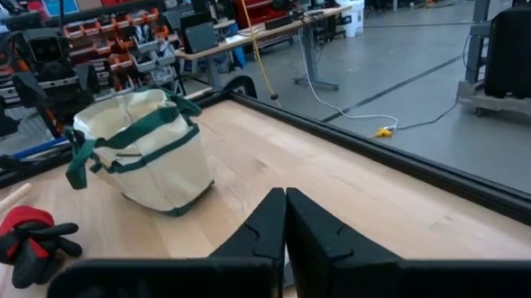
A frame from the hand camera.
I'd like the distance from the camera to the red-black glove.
about 351 mm
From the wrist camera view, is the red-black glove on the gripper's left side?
yes
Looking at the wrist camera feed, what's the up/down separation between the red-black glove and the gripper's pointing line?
down: 172 mm
